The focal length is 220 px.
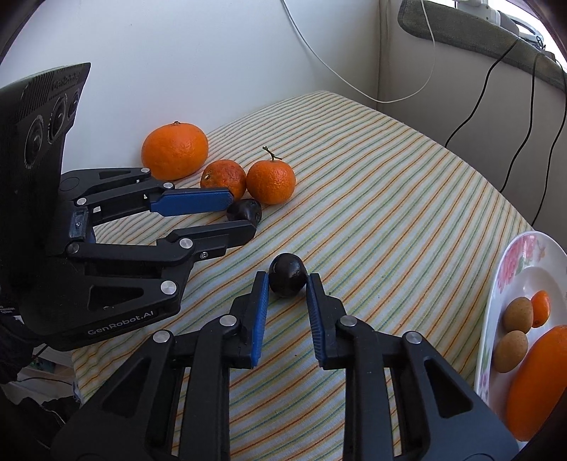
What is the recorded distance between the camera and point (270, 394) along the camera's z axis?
8.9cm

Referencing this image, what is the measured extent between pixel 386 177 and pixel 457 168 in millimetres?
90

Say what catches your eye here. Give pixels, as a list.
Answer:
- flowered plate (521, 262)

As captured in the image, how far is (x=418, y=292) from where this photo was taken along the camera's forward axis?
11.2 cm

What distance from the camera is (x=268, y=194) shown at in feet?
0.496

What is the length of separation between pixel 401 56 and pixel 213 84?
1.110 ft

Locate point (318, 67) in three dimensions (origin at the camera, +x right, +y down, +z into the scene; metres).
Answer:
(0.052, -0.247, 0.278)

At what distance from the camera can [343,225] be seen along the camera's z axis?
15.0cm

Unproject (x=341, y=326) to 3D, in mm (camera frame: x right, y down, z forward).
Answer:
(21, 38, 74)

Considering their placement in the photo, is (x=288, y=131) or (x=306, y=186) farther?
(x=288, y=131)

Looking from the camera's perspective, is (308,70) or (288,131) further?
(308,70)

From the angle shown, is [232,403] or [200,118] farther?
[200,118]

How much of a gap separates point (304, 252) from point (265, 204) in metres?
0.052

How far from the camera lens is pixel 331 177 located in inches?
7.02

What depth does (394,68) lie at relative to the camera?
303 millimetres

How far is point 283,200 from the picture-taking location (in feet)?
0.513

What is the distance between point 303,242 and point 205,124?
0.702ft

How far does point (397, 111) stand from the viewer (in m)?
0.359
